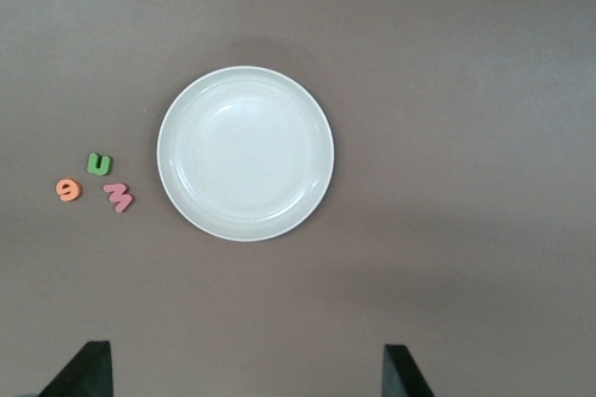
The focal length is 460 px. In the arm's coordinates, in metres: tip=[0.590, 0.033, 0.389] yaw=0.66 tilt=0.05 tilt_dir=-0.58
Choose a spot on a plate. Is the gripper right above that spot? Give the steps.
Plate: at (246, 146)
Where the gripper would land: (263, 183)
Gap right in the image ≈ -0.020 m
Gap up in the image ≈ 0.043 m
Image right, in the arm's axes = (cos(yaw), sin(yaw)) = (cos(0.66), sin(0.66)) = (0.790, 0.613)
Image up, in the arm's axes = (-sin(yaw), cos(yaw)) = (-0.613, 0.790)
Move = gap right · image right + gap up · image up = -0.020 · (0.790, 0.613) + 0.043 · (-0.613, 0.790) = (-0.042, 0.022) m
Target = tip + move = (0.590, 0.033) + (-0.042, 0.022) = (0.548, 0.055) m
Distance to move = √((-0.042)² + 0.022²) = 0.047 m
Lined up (within 0.02 m)? 0.047 ≥ 0.02, so no
